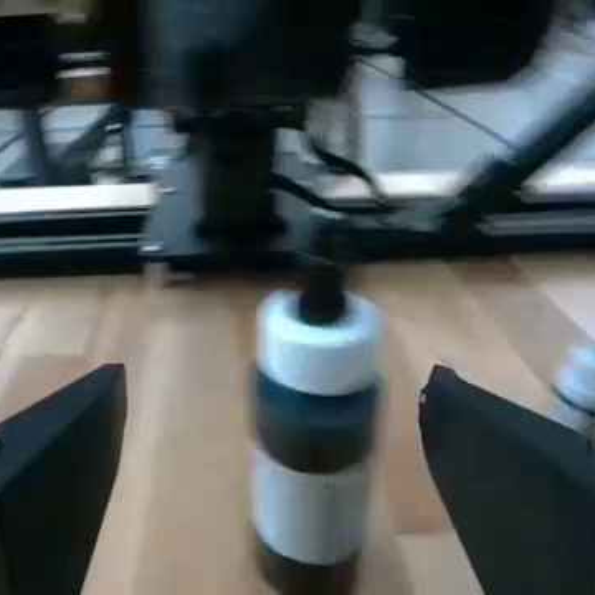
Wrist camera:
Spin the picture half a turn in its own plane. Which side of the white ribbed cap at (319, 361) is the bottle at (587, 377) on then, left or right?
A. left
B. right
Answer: A. left
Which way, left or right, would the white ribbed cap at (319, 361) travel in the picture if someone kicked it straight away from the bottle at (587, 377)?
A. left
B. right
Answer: A. left
